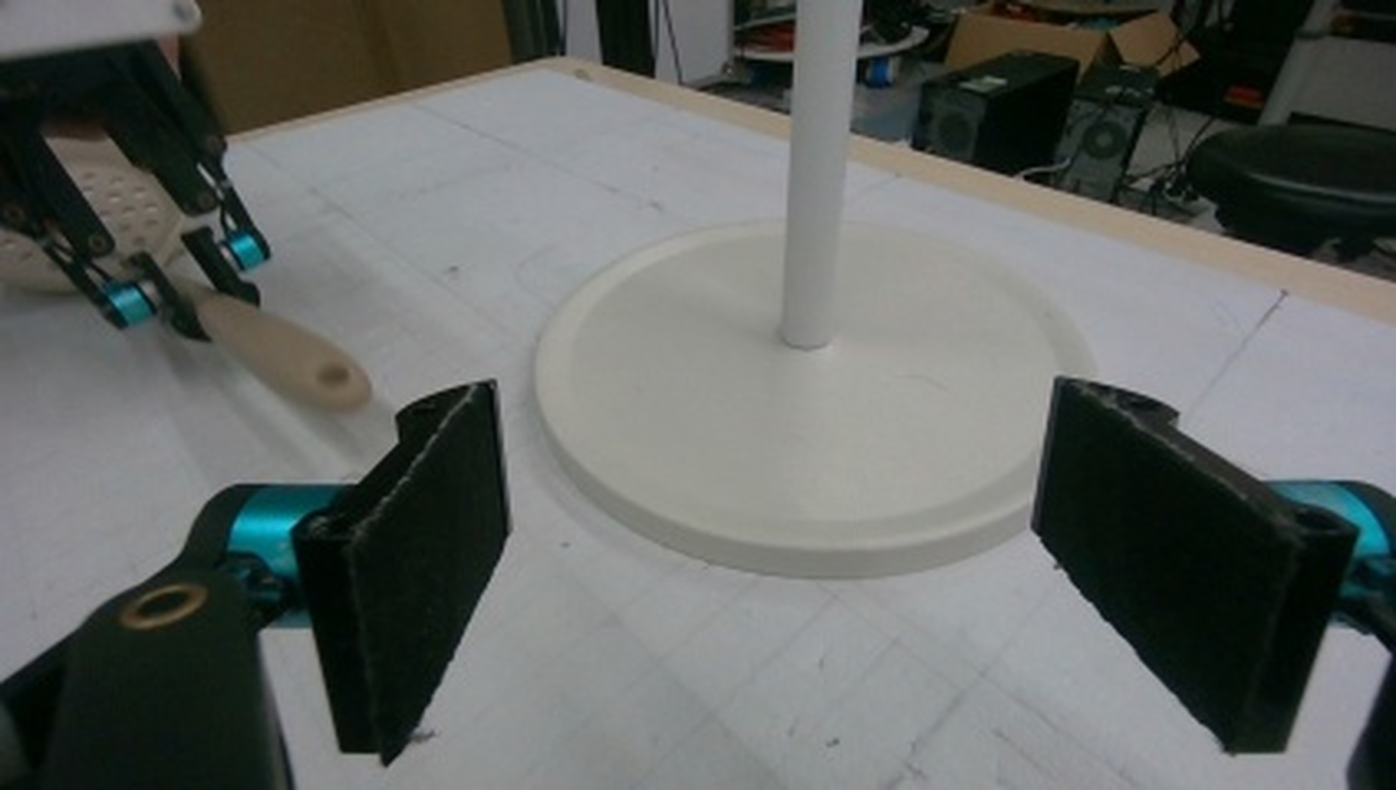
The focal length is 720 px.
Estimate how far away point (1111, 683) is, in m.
0.169
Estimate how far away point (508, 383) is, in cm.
27.9
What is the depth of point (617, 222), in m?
0.390
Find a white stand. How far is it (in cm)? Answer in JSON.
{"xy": [831, 462], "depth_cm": 21.6}
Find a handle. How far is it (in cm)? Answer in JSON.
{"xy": [297, 363], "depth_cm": 23.9}
